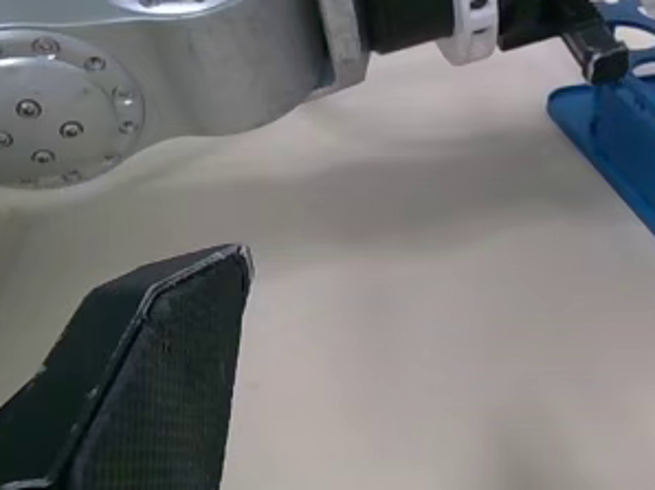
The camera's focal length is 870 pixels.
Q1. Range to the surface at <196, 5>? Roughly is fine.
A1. 8 inches

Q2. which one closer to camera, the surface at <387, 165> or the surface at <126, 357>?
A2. The surface at <126, 357>

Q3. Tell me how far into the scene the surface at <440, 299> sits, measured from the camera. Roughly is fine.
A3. 10 inches

